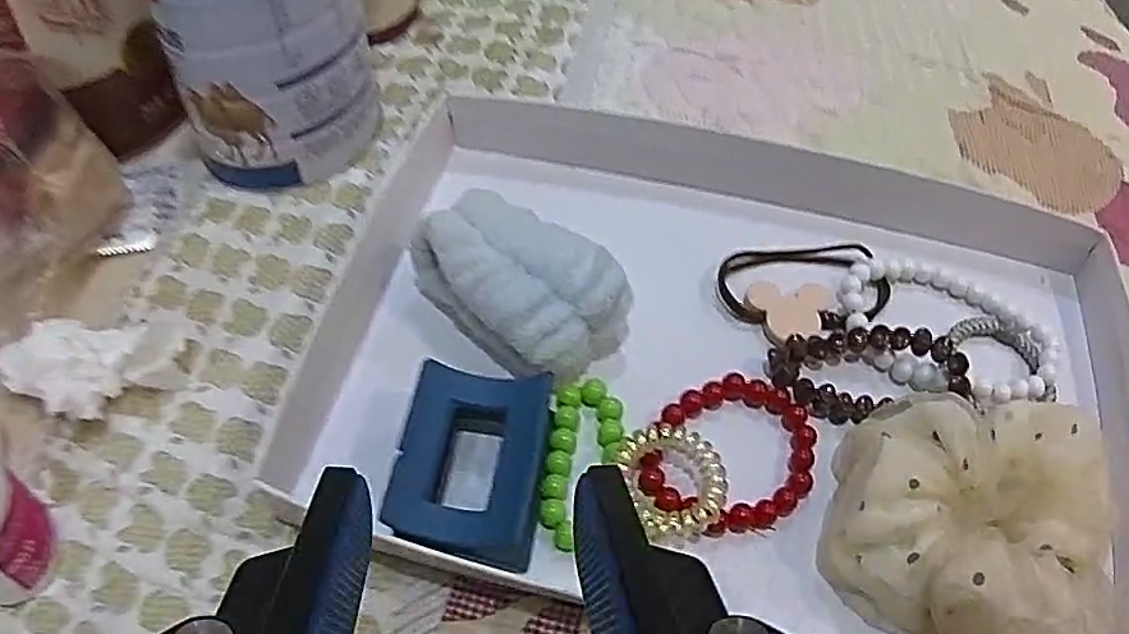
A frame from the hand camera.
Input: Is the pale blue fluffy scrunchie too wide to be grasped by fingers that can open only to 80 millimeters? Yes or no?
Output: no
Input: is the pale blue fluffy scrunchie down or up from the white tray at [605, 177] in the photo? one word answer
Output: down
